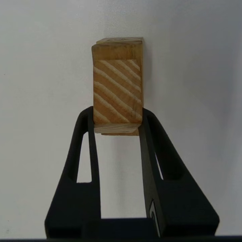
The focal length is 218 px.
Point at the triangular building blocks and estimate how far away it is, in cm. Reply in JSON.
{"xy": [118, 91], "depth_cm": 10.9}
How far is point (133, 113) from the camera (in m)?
0.11
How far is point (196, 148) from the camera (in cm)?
18.7
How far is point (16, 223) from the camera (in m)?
0.29
